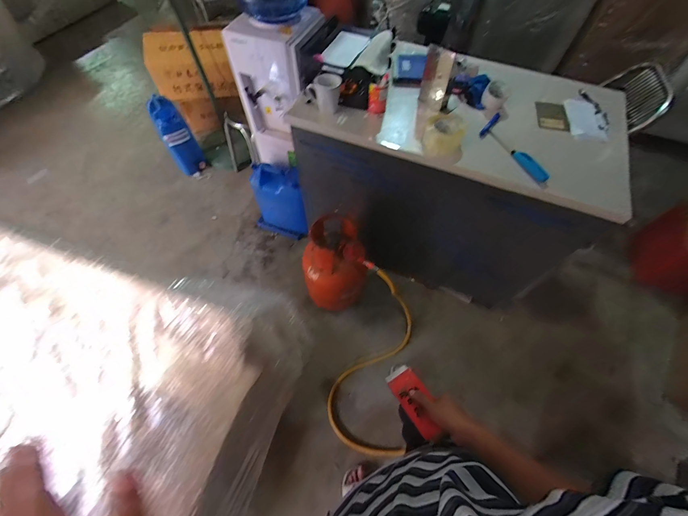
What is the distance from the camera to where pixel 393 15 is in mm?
2172

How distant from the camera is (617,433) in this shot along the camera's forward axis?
130.4 centimetres

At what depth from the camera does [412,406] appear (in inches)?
25.55

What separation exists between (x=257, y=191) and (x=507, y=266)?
1.340m

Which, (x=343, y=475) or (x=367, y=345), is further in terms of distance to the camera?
(x=367, y=345)

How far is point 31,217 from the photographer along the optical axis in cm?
189.3

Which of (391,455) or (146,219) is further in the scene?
(146,219)

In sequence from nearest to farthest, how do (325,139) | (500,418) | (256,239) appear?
(325,139), (500,418), (256,239)

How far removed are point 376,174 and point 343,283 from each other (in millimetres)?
475

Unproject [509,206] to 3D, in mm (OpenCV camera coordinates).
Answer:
(561, -175, 978)

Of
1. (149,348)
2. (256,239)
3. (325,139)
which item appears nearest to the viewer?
(149,348)

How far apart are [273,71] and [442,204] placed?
93.0cm

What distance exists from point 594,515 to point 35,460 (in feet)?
1.425

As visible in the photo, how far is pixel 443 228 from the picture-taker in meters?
1.357

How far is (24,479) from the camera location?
7.93 inches

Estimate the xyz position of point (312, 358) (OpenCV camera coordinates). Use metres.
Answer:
(-0.152, 0.489, 1.407)

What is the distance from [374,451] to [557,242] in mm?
1129

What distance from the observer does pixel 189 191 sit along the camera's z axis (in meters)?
2.152

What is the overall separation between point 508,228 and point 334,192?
738mm

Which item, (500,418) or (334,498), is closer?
(334,498)

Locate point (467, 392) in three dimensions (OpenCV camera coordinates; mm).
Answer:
(617, 675, 1450)

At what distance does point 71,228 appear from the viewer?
2036 millimetres

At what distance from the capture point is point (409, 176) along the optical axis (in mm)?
1083
